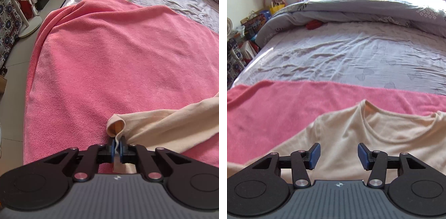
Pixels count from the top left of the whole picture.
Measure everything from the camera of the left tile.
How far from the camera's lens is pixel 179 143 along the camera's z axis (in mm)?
151

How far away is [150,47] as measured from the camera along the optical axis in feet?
0.681

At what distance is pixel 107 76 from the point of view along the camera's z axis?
0.588 feet

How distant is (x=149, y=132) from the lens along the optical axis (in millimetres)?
148

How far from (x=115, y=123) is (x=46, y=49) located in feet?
0.598

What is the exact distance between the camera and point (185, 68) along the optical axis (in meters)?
0.204

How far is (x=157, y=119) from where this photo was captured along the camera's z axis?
6.04 inches

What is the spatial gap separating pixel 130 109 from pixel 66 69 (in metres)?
0.111

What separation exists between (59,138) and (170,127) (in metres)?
0.144

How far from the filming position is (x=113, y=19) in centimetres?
21.0

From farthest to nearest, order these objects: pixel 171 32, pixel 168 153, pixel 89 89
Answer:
pixel 171 32 > pixel 89 89 > pixel 168 153

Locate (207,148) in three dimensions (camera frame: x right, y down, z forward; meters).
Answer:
(0.171, 0.070, 0.164)

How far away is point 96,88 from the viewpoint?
17.2 cm

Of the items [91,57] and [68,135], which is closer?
[68,135]

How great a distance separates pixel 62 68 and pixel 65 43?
57 millimetres

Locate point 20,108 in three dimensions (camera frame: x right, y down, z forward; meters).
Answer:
(-0.633, -0.007, 0.729)

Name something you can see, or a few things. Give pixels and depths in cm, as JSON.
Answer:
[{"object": "pink blanket", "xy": [118, 58], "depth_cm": 19.1}]

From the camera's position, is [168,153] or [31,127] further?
[31,127]
